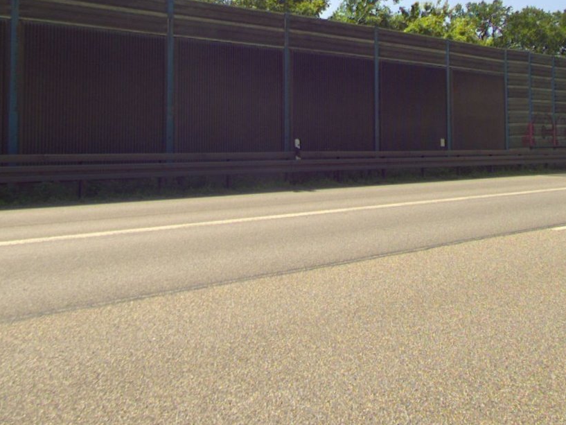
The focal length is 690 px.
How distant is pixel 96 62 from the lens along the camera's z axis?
15.8 m

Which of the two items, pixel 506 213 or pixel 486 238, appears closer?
pixel 486 238

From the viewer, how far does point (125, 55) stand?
53.6 feet

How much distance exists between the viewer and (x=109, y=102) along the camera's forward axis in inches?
635

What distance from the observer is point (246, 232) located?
10.0 m

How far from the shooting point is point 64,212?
1227 centimetres

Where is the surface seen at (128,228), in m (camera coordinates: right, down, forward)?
(-2.33, 0.22, 10.40)

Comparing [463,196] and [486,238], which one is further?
[463,196]

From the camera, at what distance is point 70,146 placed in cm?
1559

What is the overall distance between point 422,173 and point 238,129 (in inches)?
291

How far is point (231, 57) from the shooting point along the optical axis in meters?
18.5

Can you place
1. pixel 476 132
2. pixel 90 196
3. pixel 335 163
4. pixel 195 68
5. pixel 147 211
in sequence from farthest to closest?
pixel 476 132 > pixel 335 163 > pixel 195 68 > pixel 90 196 > pixel 147 211

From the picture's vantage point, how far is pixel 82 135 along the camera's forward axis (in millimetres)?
15758

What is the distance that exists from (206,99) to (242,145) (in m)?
1.68

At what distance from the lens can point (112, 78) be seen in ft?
53.1

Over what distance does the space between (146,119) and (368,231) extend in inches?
328

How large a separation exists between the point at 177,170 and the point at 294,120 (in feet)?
17.0

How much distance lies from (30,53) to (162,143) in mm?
3874

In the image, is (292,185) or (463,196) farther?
(292,185)

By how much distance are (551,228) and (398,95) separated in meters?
13.0

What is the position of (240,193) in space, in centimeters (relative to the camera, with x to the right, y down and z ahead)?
(-102, -43, 1609)

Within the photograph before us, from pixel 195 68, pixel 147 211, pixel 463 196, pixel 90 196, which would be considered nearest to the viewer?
pixel 147 211

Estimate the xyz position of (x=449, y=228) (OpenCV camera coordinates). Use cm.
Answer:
(252, 21, 1059)
